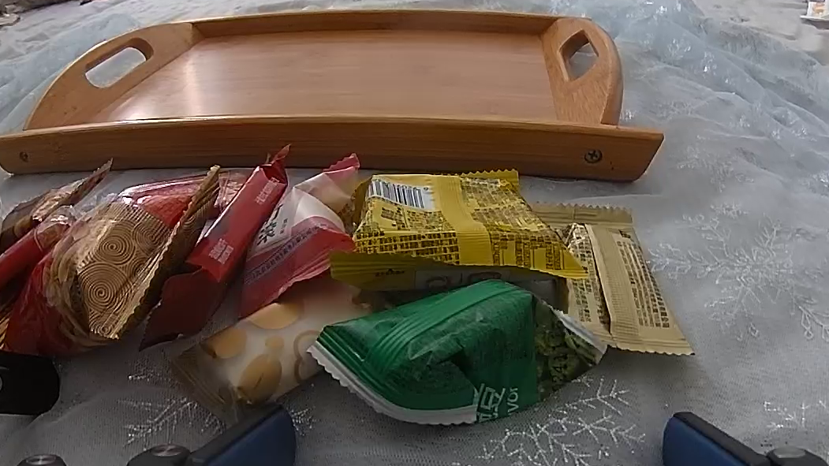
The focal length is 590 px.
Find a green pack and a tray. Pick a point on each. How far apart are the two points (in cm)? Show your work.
Green pack: at (455, 354), depth ≈ 13.8 cm
Tray: at (329, 145), depth ≈ 25.5 cm
Gap across the image ≈ 9.9 cm
Depth gap = 25.5 - 13.8 = 11.7 cm
Distance = √(gap across the image² + depth gap²) = √(9.9² + 11.7²) = 15.3 cm
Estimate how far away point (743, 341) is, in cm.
17.1
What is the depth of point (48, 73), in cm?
38.4
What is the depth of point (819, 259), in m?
0.210
